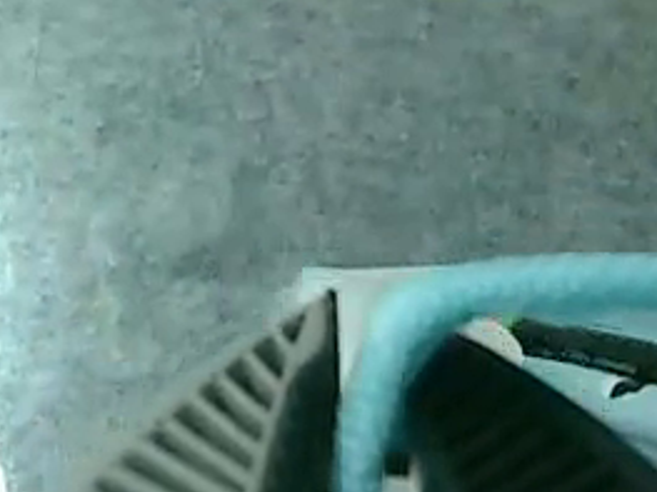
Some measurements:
- camera-to-point at (233, 191) distance: 34.4 cm.
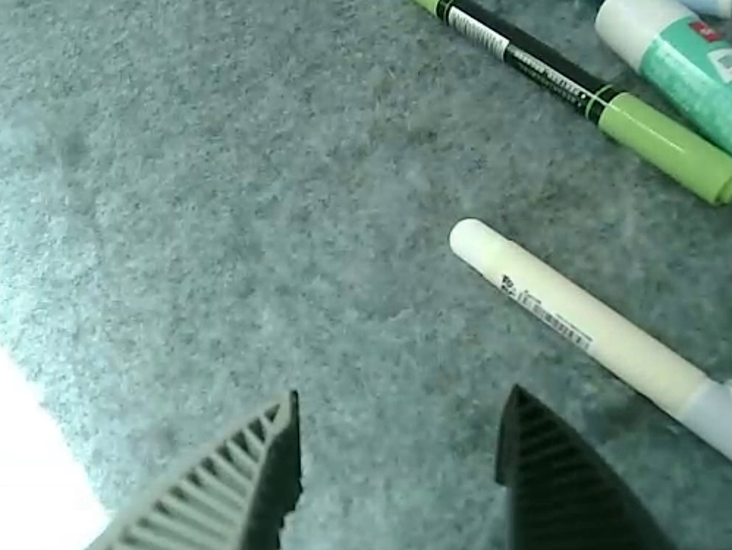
- camera-to-point at (332, 228) distance: 19.1 cm.
